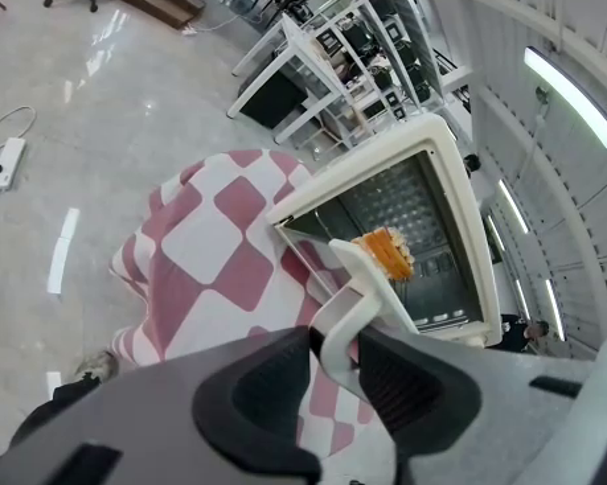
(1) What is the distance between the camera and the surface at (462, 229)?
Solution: 18.8 centimeters.
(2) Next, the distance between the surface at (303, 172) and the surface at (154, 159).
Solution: 91.2 centimeters.
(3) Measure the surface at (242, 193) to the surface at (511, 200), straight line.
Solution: 496.3 centimeters.
